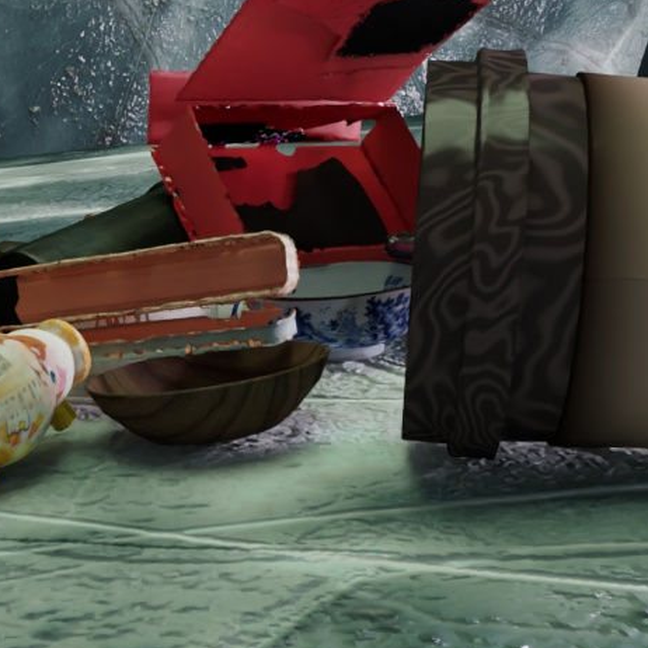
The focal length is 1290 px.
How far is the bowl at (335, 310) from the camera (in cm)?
76.5
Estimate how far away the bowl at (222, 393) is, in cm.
62.6
